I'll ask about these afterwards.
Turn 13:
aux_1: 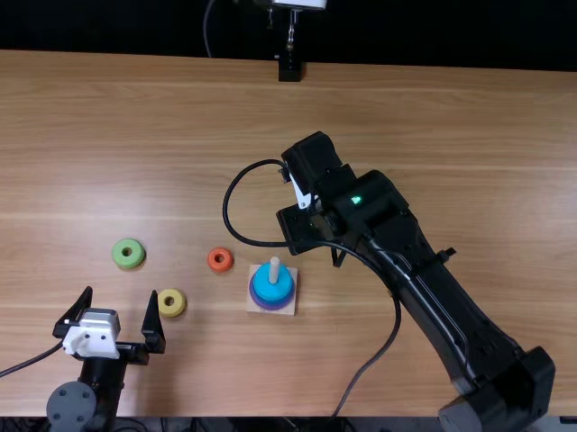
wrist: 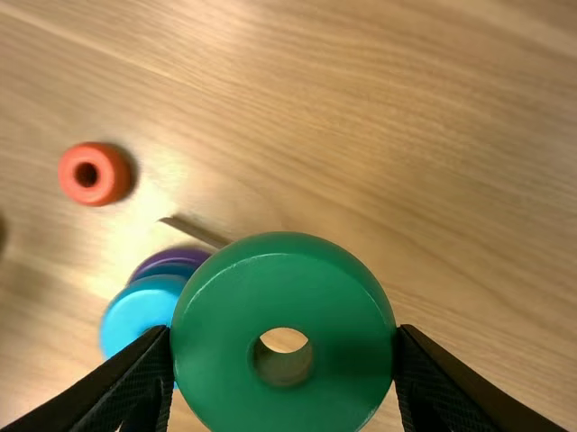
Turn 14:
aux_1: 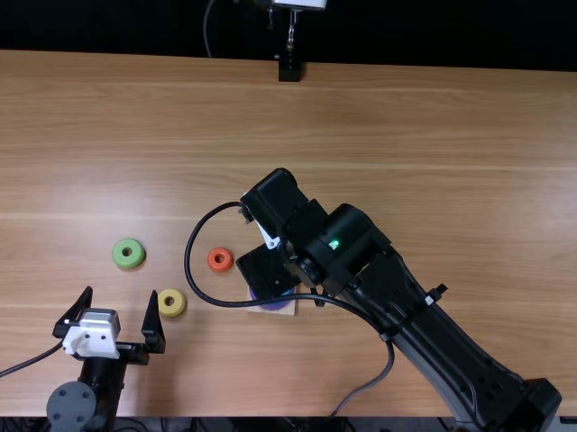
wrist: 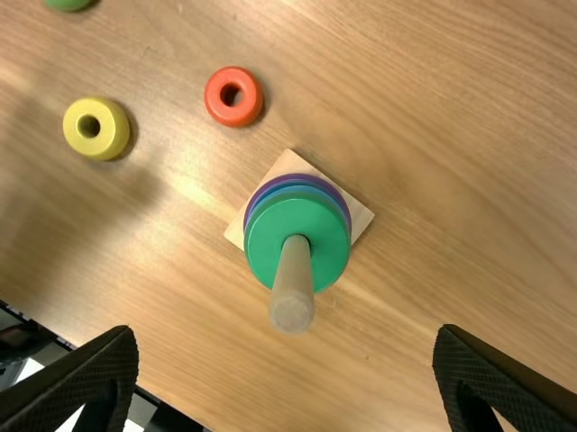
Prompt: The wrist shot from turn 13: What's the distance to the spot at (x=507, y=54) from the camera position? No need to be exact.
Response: 23cm

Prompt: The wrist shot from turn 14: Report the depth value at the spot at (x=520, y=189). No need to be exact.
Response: 27cm

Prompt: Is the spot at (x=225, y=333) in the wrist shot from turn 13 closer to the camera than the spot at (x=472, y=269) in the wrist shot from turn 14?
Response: yes

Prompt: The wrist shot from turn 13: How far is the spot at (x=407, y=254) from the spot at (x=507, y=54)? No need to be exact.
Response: 15cm

